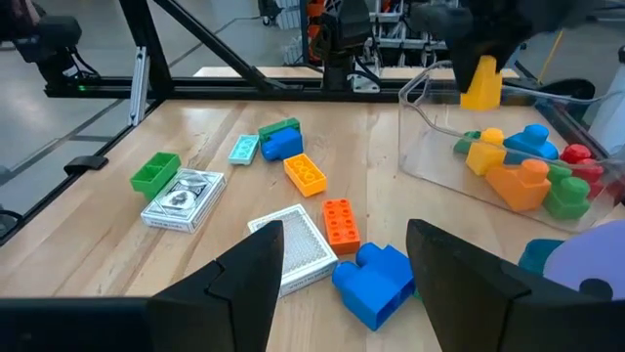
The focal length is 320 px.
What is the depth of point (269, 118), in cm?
57.6
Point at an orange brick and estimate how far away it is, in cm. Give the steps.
Location: (342, 229)
Opposite edges: (326, 229), (356, 223)
Size in pixels = √((356 - 326)² + (229 - 223)²) = 31 px
Actual size ≈ 3.3 cm
Depth = focal length × actual size / size in pixels = 320 × 3.3 / 31 = 34.1 cm
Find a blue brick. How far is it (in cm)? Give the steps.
Location: (283, 147)
Opposite edges: (261, 151), (302, 137)
Size in pixels = √((302 - 261)² + (151 - 137)²) = 43 px
Actual size ≈ 6.3 cm
Depth = focal length × actual size / size in pixels = 320 × 6.3 / 43 = 46.9 cm
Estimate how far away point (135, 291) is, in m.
0.31
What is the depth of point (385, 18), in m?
1.97
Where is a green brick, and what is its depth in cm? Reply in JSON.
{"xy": [266, 131], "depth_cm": 48.1}
